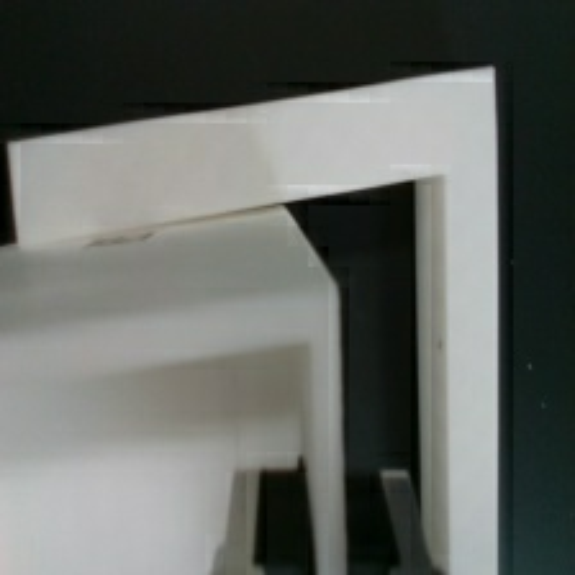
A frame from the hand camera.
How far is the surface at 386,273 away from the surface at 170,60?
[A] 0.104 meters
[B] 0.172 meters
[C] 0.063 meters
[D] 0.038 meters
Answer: [A] 0.104 meters
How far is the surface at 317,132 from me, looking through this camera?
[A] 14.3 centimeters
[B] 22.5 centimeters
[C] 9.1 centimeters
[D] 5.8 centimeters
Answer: [A] 14.3 centimeters
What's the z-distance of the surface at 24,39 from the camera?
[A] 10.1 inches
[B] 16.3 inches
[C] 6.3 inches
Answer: [C] 6.3 inches
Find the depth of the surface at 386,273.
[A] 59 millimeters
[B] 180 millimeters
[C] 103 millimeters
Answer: [B] 180 millimeters
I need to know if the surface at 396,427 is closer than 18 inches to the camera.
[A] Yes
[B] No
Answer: [A] Yes
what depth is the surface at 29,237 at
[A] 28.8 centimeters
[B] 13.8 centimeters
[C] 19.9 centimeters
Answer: [B] 13.8 centimeters
